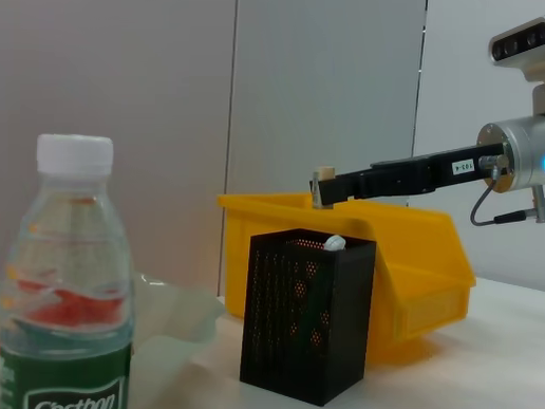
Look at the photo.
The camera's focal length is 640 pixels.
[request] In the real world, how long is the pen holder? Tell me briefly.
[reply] My estimate is 0.135 m.
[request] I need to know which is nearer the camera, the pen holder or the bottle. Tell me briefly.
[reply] The bottle, by the look of it.
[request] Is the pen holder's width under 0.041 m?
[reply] no
